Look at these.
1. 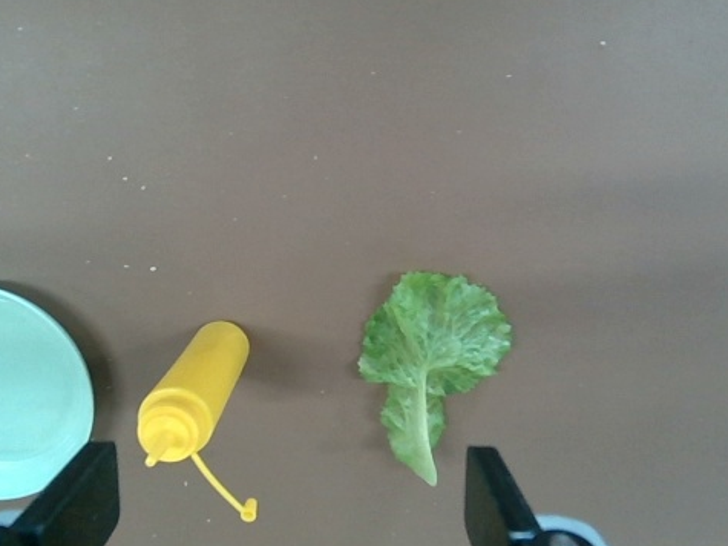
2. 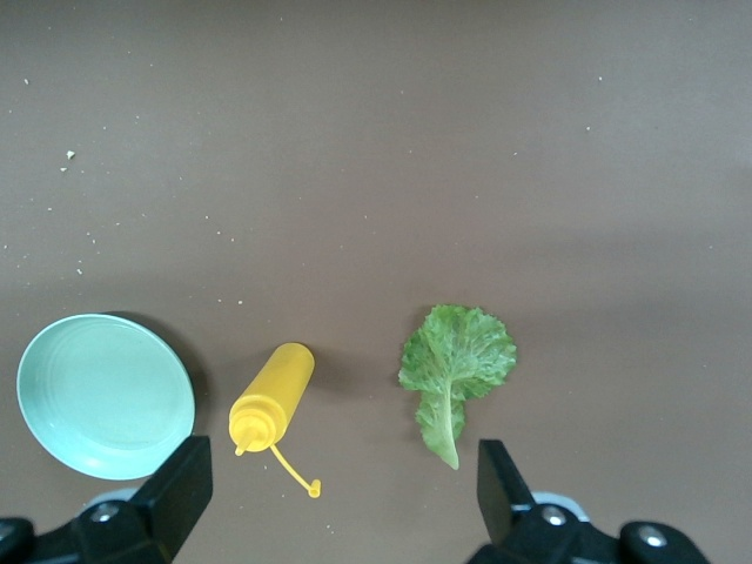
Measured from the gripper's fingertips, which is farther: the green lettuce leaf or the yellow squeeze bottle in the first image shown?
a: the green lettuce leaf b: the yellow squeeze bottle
a
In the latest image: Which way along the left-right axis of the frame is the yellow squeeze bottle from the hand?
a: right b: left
b
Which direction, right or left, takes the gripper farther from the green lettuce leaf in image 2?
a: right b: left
b
